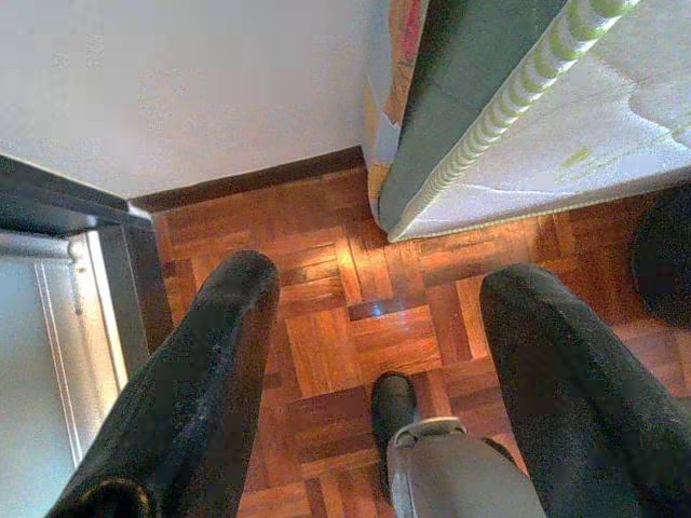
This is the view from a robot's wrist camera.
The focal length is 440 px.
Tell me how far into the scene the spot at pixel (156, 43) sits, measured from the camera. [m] ~0.29 m
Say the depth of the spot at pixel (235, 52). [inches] ~13 in
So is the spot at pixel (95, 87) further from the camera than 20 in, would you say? No
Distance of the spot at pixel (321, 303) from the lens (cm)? ~68 cm
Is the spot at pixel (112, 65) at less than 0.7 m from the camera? Yes
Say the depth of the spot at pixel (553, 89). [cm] ~14 cm
